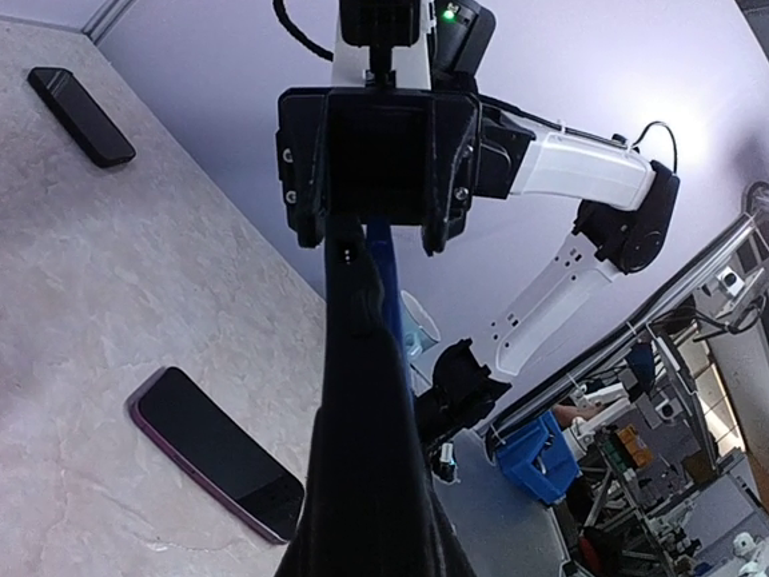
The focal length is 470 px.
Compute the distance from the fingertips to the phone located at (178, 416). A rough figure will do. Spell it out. twenty-five centimetres
